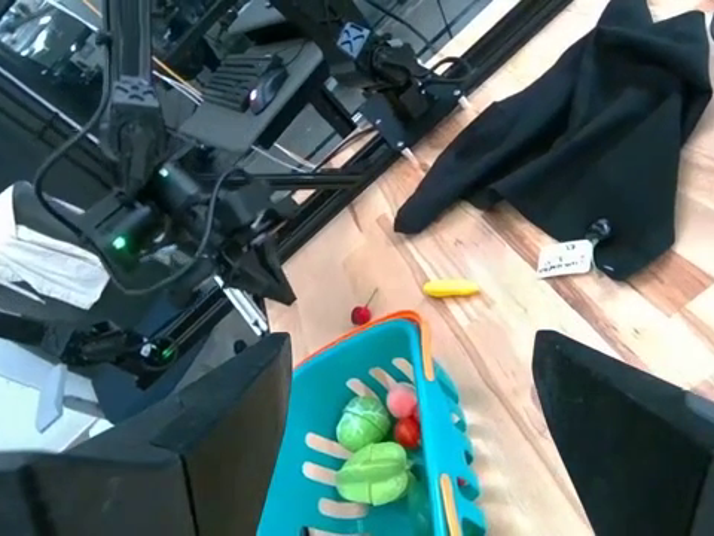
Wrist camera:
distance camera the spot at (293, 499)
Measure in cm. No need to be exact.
Close to 40 centimetres.
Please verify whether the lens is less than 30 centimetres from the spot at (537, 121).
no
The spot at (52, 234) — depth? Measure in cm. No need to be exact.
That's 166 centimetres.
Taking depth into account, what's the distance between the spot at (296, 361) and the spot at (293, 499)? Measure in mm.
The distance is about 227 millimetres.
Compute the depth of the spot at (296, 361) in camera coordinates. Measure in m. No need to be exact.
I'd say 0.61 metres.
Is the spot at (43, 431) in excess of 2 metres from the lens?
no
